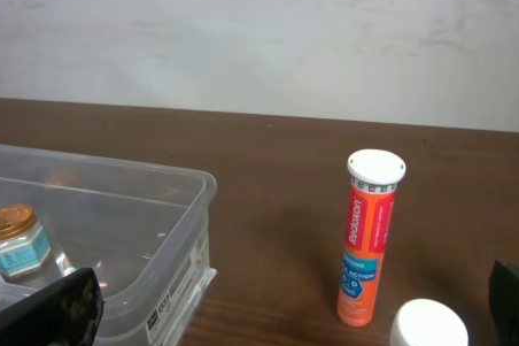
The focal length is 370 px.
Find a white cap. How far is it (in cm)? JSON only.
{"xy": [427, 331], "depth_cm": 15.1}
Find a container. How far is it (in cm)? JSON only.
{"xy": [377, 168], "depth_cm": 22.0}
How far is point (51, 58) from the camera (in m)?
0.646
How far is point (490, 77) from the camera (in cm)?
54.0
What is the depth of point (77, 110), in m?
0.644
